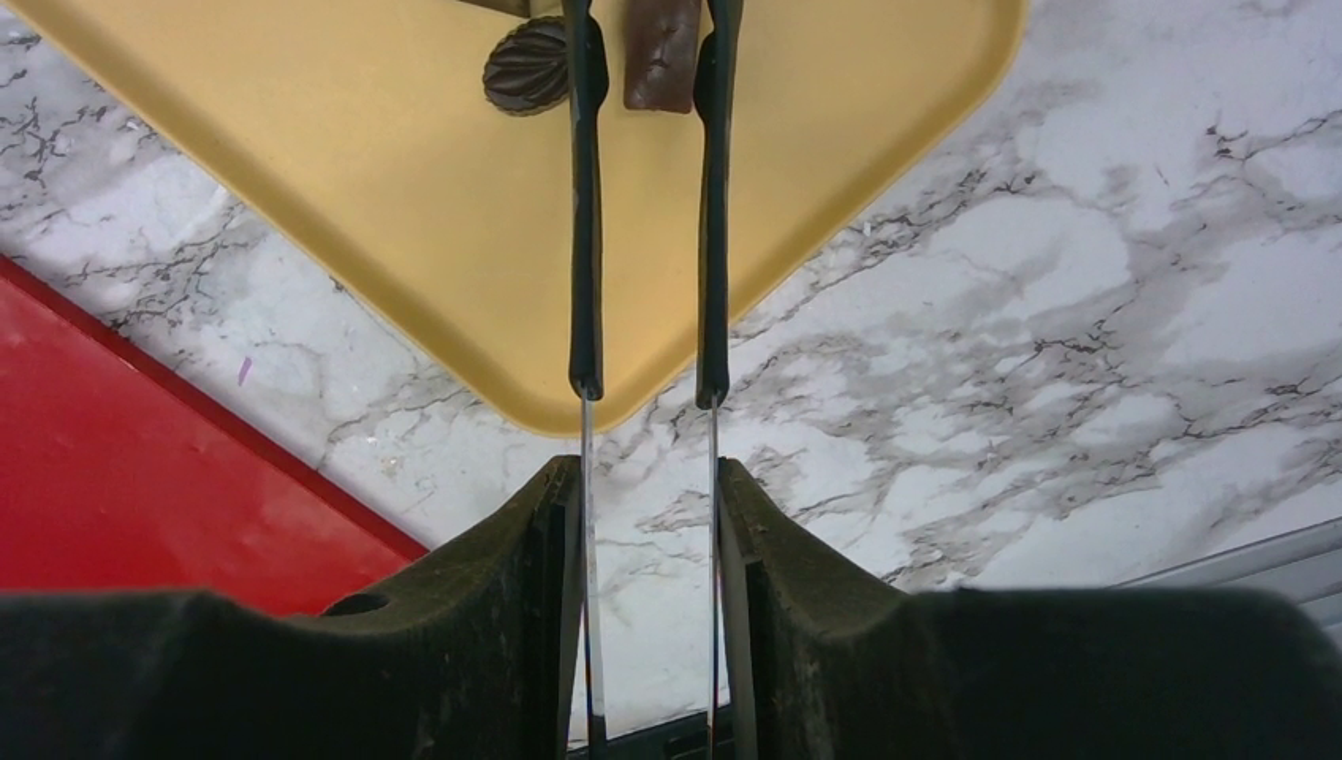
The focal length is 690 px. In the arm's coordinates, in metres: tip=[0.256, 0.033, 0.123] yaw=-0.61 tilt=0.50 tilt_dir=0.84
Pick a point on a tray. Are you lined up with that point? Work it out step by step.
Tray: at (314, 94)
Spot straight below the gripper: (641, 326)
Error right in the image ≈ -0.099 m
Error up in the image ≈ 0.079 m
Image right, in the arm's axes = (cos(yaw), sin(yaw)) = (cos(-0.61), sin(-0.61)) = (0.820, -0.573)
Image up, in the arm's axes = (-sin(yaw), cos(yaw)) = (0.573, 0.820)
Move = error right × image right + error up × image up = -0.099 × (0.820, -0.573) + 0.079 × (0.573, 0.820) = (-0.036, 0.122) m
New position = tip + move = (0.256, 0.033) + (-0.036, 0.122) = (0.220, 0.155) m
Distance to move = √((-0.036)² + 0.122²) = 0.127 m
Lined up (within 0.02 m)? 0.127 ≥ 0.02, so no
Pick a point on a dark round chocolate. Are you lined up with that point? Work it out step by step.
Dark round chocolate: at (529, 59)
Spot straight below the gripper: (641, 326)
Error right in the image ≈ -0.032 m
Error up in the image ≈ 0.089 m
Image right, in the arm's axes = (cos(yaw), sin(yaw)) = (cos(-0.61), sin(-0.61)) = (0.820, -0.573)
Image up, in the arm's axes = (-sin(yaw), cos(yaw)) = (0.573, 0.820)
Move = error right × image right + error up × image up = -0.032 × (0.820, -0.573) + 0.089 × (0.573, 0.820) = (0.025, 0.091) m
New position = tip + move = (0.256, 0.033) + (0.025, 0.091) = (0.281, 0.124) m
Distance to move = √(0.025² + 0.091²) = 0.094 m
Lined up (within 0.02 m)? 0.094 ≥ 0.02, so no
